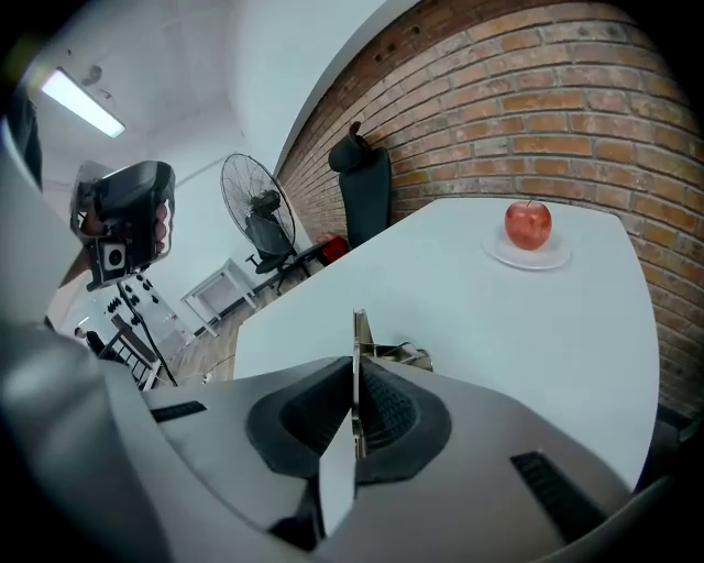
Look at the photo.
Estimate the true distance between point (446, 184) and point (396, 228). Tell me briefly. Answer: approx 12.1 inches
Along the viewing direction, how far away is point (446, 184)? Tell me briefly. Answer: About 21.4 inches from the camera.
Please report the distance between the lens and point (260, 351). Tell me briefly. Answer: It's roughly 10.5 inches from the lens.
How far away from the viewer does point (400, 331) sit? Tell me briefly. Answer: Close to 7.9 inches.
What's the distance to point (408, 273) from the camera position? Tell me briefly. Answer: Roughly 11.4 inches.
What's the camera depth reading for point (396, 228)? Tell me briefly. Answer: Approximately 19.6 inches.
